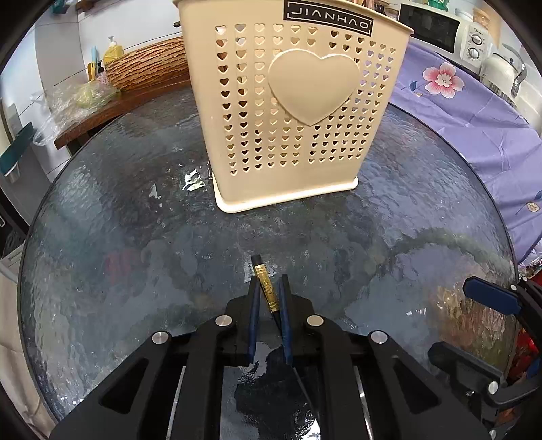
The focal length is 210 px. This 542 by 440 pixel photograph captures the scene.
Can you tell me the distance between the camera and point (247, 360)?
0.067 meters

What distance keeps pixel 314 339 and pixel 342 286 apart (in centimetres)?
6.9

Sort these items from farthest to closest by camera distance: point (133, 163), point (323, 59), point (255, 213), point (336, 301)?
1. point (133, 163)
2. point (255, 213)
3. point (336, 301)
4. point (323, 59)

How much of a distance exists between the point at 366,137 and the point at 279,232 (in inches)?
4.00

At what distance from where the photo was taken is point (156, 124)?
0.911 ft

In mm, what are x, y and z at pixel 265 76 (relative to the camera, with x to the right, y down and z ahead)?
(-3, -76, 85)

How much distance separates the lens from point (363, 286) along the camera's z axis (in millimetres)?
133

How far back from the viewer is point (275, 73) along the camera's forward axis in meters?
0.084

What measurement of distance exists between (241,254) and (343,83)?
132 mm

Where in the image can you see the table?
(101, 216)

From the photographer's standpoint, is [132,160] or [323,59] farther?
[132,160]

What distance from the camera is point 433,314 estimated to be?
4.55 inches

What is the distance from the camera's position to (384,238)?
15.7cm

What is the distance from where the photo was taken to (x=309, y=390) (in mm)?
93

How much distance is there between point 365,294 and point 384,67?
0.154 metres

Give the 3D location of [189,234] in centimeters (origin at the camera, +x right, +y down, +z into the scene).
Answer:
(-6.4, 0.5, 15.5)

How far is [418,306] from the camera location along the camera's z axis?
12.1 centimetres

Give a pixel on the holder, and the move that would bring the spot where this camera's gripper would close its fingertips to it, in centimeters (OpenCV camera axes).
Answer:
[291,112], offset (1.2, -10.1, -2.4)

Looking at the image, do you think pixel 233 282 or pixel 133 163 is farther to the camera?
pixel 133 163
